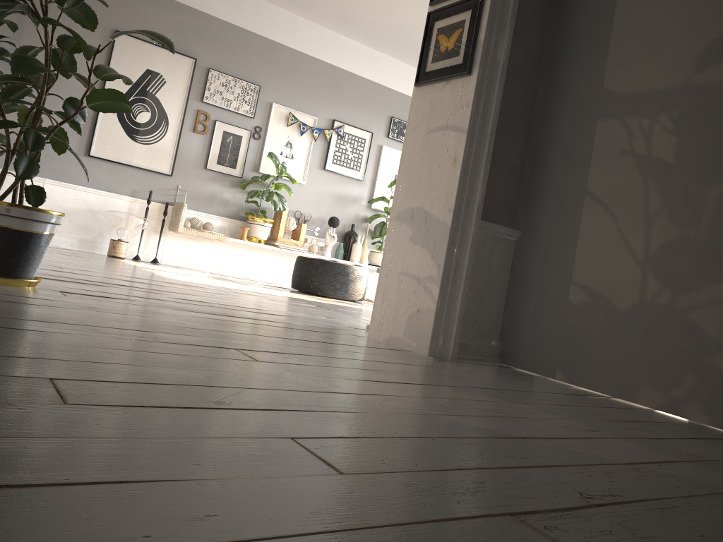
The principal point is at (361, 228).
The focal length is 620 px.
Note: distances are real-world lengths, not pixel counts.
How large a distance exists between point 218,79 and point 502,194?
4.55m

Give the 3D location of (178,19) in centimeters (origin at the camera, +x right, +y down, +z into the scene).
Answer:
(-185, -211, 629)

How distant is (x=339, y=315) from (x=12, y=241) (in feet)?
6.52

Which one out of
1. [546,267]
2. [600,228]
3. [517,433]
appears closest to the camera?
[517,433]

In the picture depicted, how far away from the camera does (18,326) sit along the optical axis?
1513 millimetres

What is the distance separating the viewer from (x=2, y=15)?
219cm

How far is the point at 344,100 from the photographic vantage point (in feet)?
24.4

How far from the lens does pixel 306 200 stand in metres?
7.22

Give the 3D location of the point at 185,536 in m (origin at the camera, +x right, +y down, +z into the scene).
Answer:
(-0.17, 0.30, 0.60)

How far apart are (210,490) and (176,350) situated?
3.01 feet

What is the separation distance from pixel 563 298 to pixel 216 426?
6.21 feet

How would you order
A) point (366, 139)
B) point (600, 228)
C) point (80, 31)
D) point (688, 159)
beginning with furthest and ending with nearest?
point (366, 139) > point (80, 31) > point (600, 228) > point (688, 159)

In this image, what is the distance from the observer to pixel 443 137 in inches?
106

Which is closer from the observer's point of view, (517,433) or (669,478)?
(669,478)

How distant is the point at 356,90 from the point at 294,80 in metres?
0.85

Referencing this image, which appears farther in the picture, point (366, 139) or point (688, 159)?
point (366, 139)

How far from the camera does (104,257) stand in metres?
5.44

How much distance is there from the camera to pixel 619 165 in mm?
2464

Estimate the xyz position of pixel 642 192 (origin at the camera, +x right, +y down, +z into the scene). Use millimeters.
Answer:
(1064, -136, 2362)

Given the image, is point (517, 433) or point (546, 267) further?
point (546, 267)

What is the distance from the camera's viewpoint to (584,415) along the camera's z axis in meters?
1.78

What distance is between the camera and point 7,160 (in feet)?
7.63

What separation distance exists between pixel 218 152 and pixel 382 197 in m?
2.07
